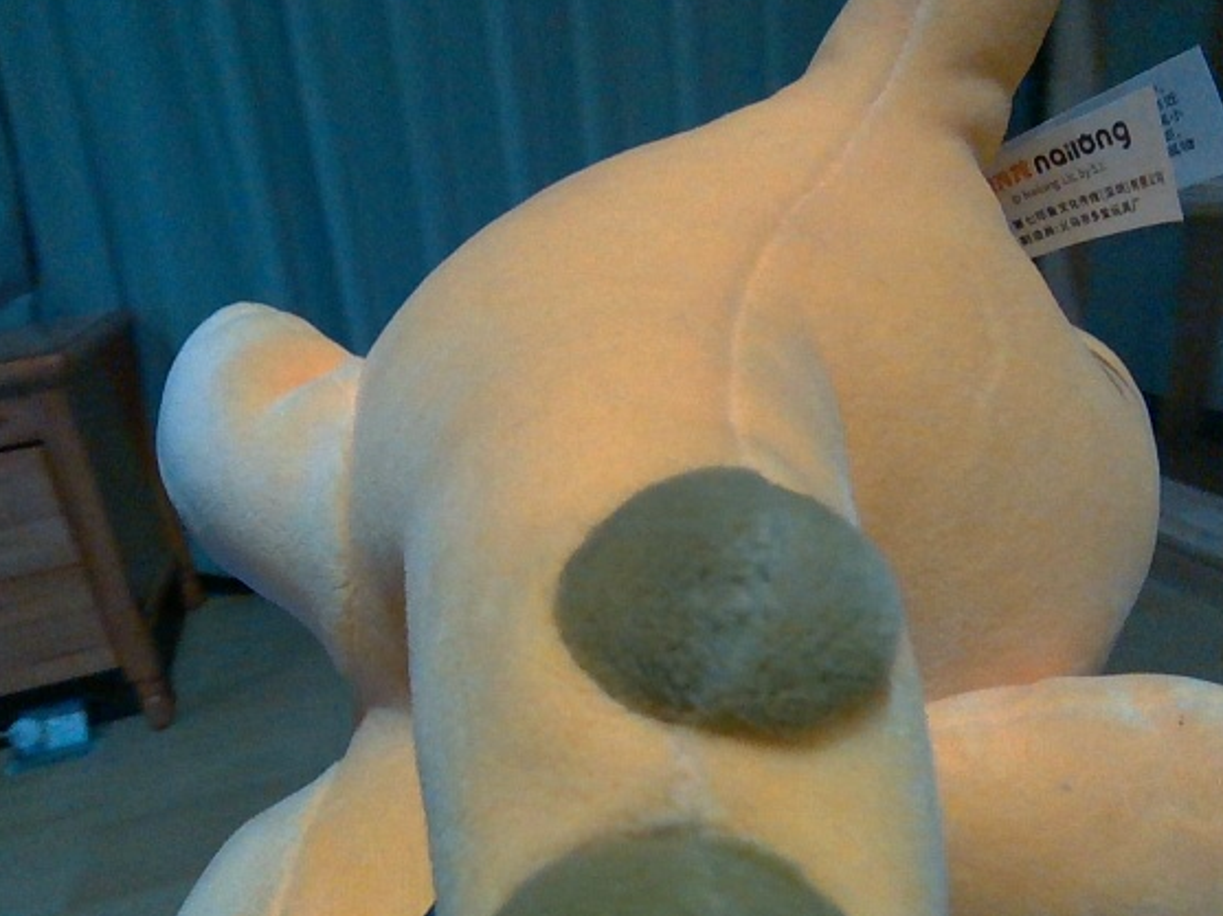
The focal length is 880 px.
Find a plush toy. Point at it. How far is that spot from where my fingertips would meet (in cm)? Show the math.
Where the fingertips would meet: at (614, 698), depth: about 10.0 cm
Plush toy: at (659, 383), depth: about 7.7 cm
Ahead = object depth - fingertip depth = 7.7 - 10.0 = -2.3 cm
Right of the fingertips: about 0.2 cm
Down from the fingertips: about -3.3 cm
Straight-line distance = sqrt(ahead^2 + right^2 + down^2) = sqrt((-2.3)^2 + 0.2^2 + (-3.3)^2) = 4.0 cm
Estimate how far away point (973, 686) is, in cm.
11.1
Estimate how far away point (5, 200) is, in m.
1.195
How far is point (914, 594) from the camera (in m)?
0.106
